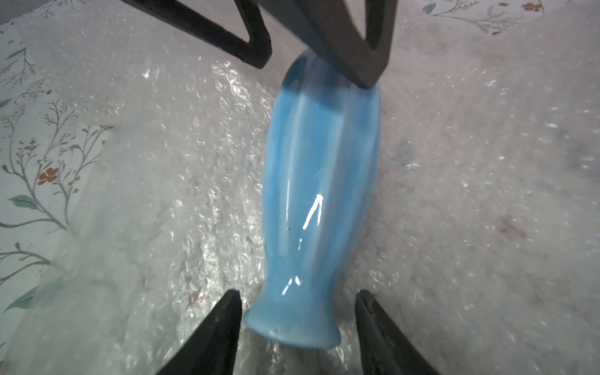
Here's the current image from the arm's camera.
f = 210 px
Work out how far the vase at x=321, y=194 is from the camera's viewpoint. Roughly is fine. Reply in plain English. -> From the viewpoint of this photo, the vase at x=321, y=194 is 0.08 m away.
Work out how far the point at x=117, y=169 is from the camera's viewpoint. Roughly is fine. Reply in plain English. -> From the viewpoint of this photo, the point at x=117, y=169 is 0.16 m away.
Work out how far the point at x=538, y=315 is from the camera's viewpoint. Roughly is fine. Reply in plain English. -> From the viewpoint of this photo, the point at x=538, y=315 is 0.10 m away.
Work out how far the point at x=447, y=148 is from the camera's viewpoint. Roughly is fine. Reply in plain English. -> From the viewpoint of this photo, the point at x=447, y=148 is 0.14 m away.
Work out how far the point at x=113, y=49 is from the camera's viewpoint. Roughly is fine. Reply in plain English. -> From the viewpoint of this photo, the point at x=113, y=49 is 0.25 m away.
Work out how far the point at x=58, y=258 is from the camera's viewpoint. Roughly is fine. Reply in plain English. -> From the viewpoint of this photo, the point at x=58, y=258 is 0.13 m away.
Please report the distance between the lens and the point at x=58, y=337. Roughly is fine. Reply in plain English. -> Relative to the camera, the point at x=58, y=337 sits at a depth of 0.11 m.
